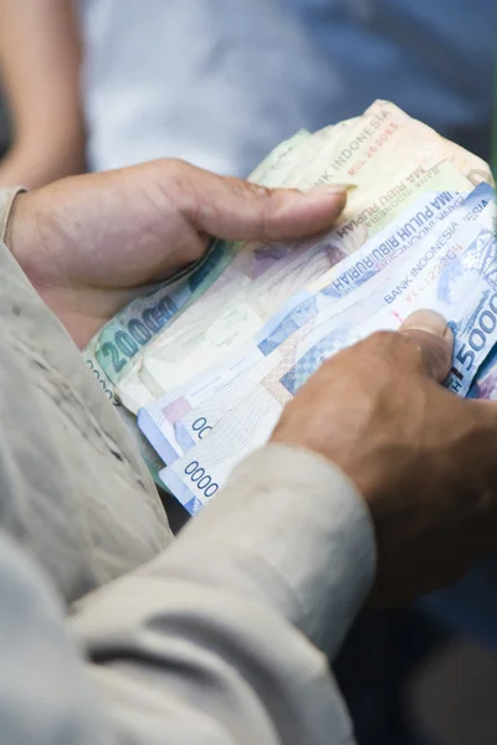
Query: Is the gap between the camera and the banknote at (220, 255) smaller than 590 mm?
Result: Yes
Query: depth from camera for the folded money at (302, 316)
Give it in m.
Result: Approx. 0.409 m
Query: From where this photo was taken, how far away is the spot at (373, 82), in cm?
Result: Approx. 46.9 cm
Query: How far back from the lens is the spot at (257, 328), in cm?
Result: Approx. 41.9 cm
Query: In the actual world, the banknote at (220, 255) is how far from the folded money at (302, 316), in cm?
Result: Approx. 4.4 cm
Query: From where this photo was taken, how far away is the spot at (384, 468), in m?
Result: Approx. 0.306 m
